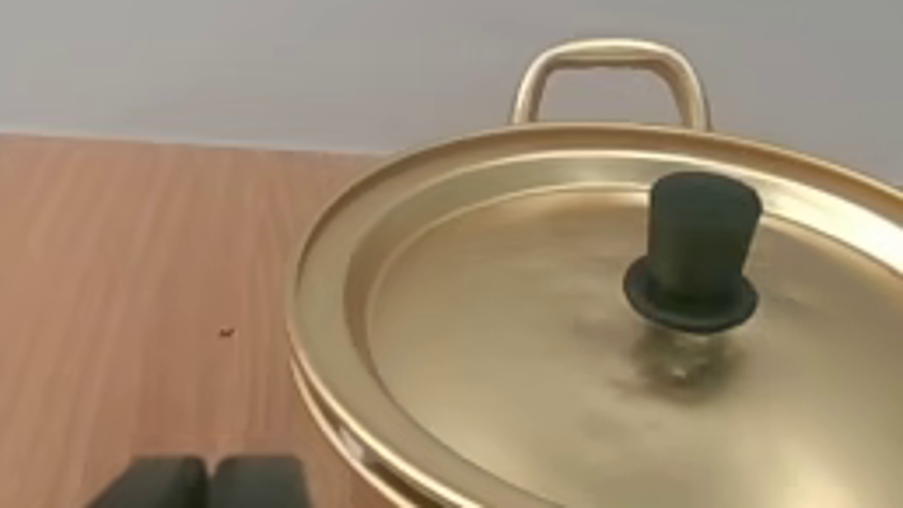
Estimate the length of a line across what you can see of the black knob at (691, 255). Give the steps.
True size ≈ 3.3 cm
Edges: (689, 331), (695, 173)
Size in pixels = √((695 - 689)² + (331 - 173)²) = 158 px
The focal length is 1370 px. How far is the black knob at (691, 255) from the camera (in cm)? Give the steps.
Distance = focal length × true size / size in pixels = 1370 × 3.3 / 158 = 28.6 cm
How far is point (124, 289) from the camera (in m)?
0.423
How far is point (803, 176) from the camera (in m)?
0.349
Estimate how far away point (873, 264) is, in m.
0.323
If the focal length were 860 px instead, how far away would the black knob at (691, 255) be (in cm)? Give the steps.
Distance = focal length × true size / size in pixels = 860 × 3.3 / 158 = 18.0 cm
